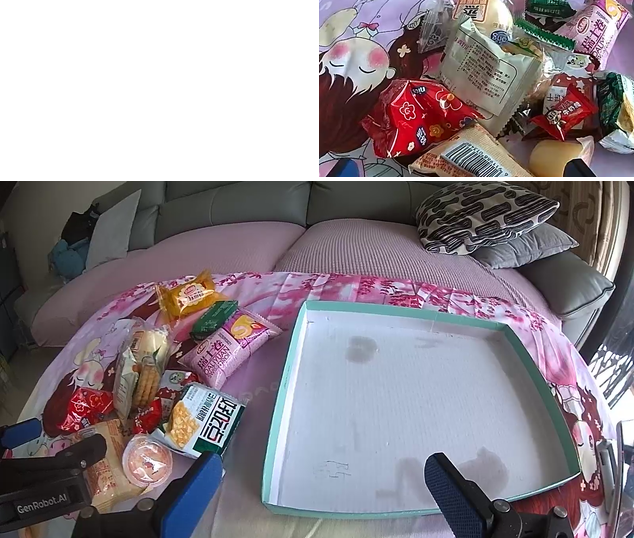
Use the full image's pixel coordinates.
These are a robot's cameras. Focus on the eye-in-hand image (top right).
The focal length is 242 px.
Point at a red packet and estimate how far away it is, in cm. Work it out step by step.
Pixel: (417, 116)
Edge pixels: (368, 136), (452, 93)
Apparent span = sqrt((452 - 368)^2 + (136 - 93)^2) = 94 px
Physical span: about 6.6 cm
Distance = focal length * physical span / apparent span = 242 * 6.6 / 94 = 17.0 cm
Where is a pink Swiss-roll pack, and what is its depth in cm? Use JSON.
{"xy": [598, 25], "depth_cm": 18.9}
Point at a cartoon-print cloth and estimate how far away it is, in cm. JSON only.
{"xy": [322, 65], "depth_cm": 24.5}
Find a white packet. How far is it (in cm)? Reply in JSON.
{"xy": [493, 72], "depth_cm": 16.7}
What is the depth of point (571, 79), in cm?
17.2
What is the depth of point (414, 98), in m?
0.163
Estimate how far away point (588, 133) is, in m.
0.155
